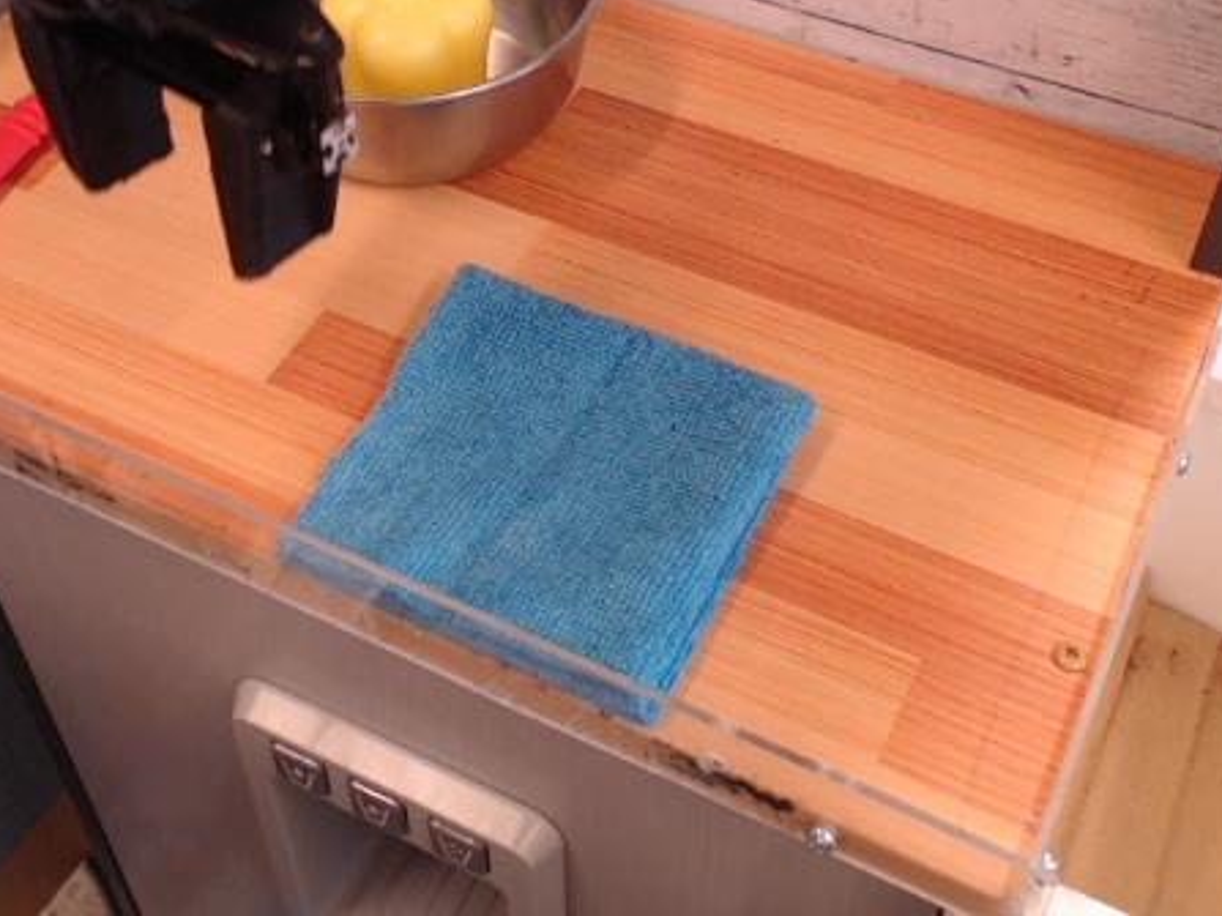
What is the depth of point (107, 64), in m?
0.39
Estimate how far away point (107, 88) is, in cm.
39.5
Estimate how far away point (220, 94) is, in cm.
35.8
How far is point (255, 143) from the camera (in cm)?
34.4
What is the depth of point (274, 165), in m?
0.35
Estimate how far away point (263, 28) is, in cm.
33.9
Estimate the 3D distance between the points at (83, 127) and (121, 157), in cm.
1.6
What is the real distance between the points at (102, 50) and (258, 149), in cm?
6.0
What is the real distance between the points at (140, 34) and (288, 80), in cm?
4.8
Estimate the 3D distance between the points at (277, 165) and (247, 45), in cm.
2.8
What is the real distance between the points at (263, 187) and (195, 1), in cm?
4.1
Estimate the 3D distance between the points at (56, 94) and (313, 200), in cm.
6.5
